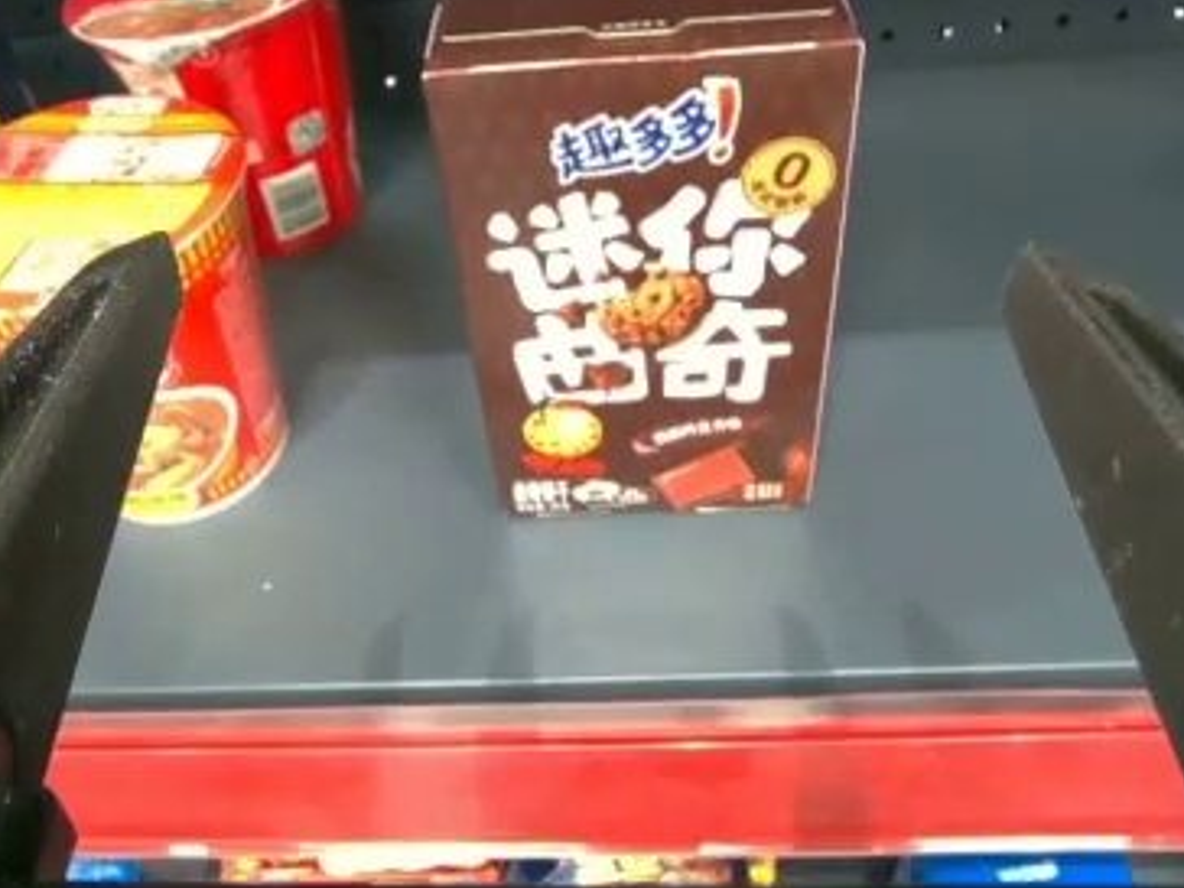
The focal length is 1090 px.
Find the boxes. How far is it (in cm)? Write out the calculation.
Location: (645, 242)
Edge pixels: (457, 247), (844, 231)
Size in the image = √((844 − 457)² + (247 − 231)²) = 387 px
Physical size ≈ 8.8 cm
Distance from the camera = focal length × physical size ÷ size in the image = 1090 × 8.8 ÷ 387 = 24.8 cm
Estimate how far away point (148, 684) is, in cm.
29.6
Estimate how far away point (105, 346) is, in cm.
10.4
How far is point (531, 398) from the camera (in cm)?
28.4
